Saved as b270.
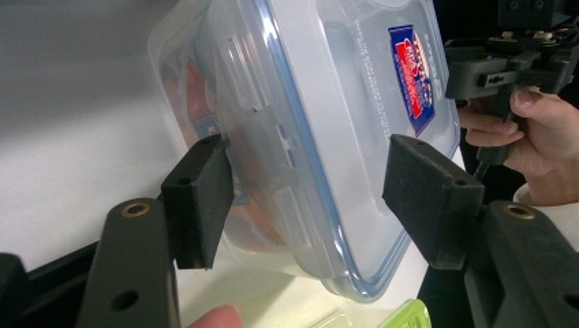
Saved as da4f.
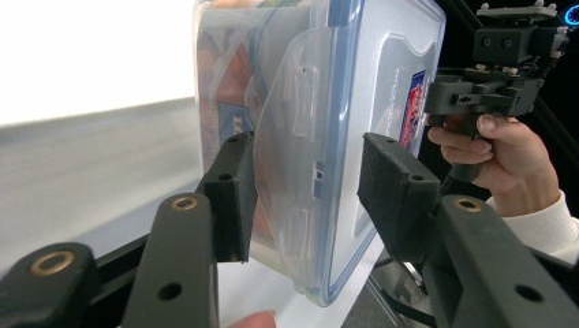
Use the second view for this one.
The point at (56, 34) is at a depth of 0.35 meters.
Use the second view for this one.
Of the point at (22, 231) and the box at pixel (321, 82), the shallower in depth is the box at pixel (321, 82).
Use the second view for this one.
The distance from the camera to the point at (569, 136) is 0.99 meters.
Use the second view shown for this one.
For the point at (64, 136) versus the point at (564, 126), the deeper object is the point at (564, 126).
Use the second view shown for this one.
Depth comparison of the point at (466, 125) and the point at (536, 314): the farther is the point at (466, 125).
